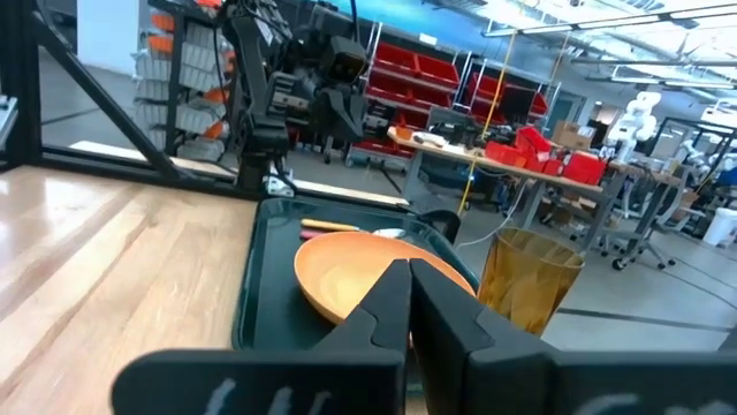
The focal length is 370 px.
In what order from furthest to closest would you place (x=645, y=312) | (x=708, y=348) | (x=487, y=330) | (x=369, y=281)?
(x=645, y=312) > (x=708, y=348) > (x=369, y=281) > (x=487, y=330)

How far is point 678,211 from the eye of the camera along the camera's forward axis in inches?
158.89

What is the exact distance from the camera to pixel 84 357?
31.3 cm

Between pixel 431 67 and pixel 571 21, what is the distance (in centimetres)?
218.1

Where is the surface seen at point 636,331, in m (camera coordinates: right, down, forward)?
(1.840, 0.839, 2.553)

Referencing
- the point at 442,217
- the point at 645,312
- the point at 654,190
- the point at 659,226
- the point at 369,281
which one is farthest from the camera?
the point at 659,226

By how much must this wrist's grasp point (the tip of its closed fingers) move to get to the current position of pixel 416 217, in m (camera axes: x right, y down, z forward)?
(0.091, -0.002, 0.707)

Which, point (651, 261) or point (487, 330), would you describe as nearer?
point (487, 330)

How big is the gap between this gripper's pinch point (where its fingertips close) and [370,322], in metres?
0.043

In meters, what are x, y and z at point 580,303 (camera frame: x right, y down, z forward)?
(1.566, 0.696, 2.751)

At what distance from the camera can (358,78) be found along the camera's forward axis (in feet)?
1.675

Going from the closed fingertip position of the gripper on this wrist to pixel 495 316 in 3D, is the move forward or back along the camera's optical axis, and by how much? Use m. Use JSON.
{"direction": "back", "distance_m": 0.040}

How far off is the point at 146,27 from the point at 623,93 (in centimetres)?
593.2

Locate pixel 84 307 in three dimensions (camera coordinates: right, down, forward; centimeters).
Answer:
(-28.1, 9.6, 36.4)

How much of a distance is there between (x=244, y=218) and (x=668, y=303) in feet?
12.653

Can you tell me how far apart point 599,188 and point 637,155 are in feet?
2.316

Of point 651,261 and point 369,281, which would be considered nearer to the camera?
point 369,281

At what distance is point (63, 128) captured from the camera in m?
3.256

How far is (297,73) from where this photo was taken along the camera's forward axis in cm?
55.0

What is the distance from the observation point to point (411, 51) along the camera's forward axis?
4.793 metres

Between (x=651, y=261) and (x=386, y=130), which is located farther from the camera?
(x=651, y=261)

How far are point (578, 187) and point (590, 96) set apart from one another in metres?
3.159

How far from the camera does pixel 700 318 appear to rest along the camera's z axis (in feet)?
10.027

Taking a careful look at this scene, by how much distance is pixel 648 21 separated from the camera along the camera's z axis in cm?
480.6

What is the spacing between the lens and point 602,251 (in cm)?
401.3

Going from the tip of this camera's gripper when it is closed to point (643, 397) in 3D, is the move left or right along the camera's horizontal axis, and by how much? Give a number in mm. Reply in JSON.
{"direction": "right", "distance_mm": 16}

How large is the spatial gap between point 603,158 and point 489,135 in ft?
3.450
